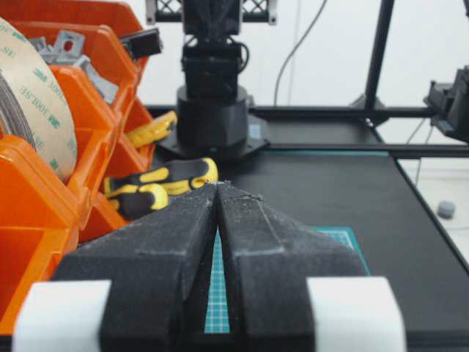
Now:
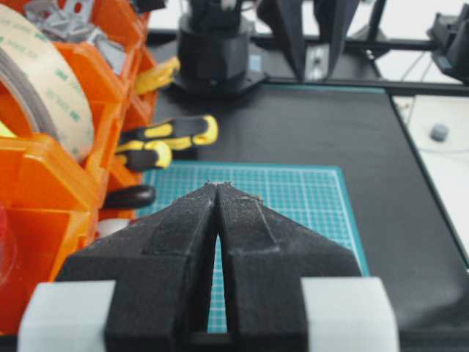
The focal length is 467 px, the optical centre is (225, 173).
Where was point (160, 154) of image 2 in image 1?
[155, 196]
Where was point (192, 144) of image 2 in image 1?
[190, 188]
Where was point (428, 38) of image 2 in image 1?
[425, 105]
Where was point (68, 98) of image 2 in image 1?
[47, 101]
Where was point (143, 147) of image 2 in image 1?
[138, 189]
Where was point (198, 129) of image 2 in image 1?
[197, 171]
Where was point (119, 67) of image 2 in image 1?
[111, 97]
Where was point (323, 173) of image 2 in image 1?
[333, 234]
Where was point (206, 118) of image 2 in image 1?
[205, 160]
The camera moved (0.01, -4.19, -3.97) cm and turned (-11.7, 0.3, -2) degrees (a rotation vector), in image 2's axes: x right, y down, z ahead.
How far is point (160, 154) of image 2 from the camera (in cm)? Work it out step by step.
In image 1: (155, 196)
Lens distortion: small
With the camera's turn undone = (155, 196) rotated by (11.7, -0.3, 2) degrees = (153, 97)
Shift in y = 97 - 154 = -57 px
Pixels from centre = 97 - 173 = -76 px
Depth = (focal length * move down - pixels from centre * move ahead) / shift = (467 * (-4.19) - (-76) * (-3.97)) / (-57) = (-1956.73 - 301.72) / (-57) = -2258.45 / (-57) = 39.6 cm
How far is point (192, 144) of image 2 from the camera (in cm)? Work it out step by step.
In image 1: (190, 188)
Lens distortion: small
With the camera's turn undone = (190, 188) rotated by (11.7, -0.3, 2) degrees = (188, 91)
Shift in y = 91 - 144 = -53 px
Pixels from centre = 91 - 173 = -82 px
Depth = (focal length * move down - pixels from centre * move ahead) / shift = (467 * (-4.19) - (-82) * (-3.97)) / (-53) = (-1956.73 - 325.54) / (-53) = -2282.27 / (-53) = 43.1 cm
